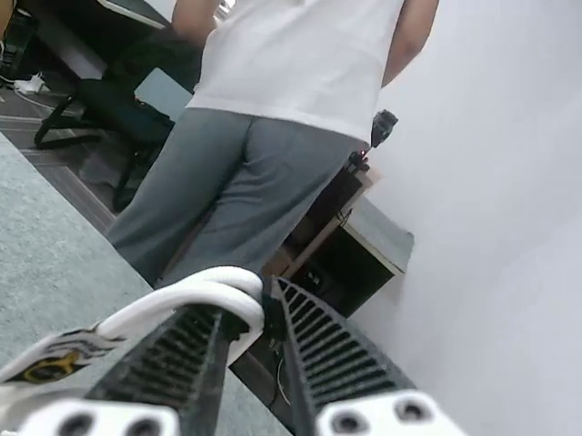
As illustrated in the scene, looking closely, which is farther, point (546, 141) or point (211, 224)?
point (546, 141)

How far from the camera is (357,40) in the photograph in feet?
2.637

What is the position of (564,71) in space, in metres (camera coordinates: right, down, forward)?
(1.121, -0.579, 1.661)

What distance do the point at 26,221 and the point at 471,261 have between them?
1600 millimetres

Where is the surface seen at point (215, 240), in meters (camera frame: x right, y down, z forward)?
(-0.158, 0.057, 0.926)

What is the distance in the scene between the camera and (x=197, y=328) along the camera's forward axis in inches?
4.17

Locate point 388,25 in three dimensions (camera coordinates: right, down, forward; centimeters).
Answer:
(20.4, -37.4, 82.0)

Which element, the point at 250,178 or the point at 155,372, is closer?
the point at 155,372

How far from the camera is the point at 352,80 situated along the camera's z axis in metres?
0.831

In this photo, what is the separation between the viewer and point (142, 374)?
3.50 inches

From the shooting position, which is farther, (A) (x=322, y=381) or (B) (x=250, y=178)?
(B) (x=250, y=178)

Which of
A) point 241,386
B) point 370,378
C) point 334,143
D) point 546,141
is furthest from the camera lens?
point 546,141

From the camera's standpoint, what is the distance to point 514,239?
5.341 ft

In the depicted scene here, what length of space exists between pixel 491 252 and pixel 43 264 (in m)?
1.609

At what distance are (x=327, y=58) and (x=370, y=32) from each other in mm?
98

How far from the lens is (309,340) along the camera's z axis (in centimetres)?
10.0

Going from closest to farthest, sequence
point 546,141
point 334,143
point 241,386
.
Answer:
point 241,386, point 334,143, point 546,141

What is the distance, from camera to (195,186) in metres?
0.890

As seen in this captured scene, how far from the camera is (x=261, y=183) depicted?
873mm

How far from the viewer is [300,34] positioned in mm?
791

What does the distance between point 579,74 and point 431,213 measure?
2.577 feet

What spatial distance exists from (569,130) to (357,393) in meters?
1.925

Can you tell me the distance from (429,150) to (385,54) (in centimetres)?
114.9
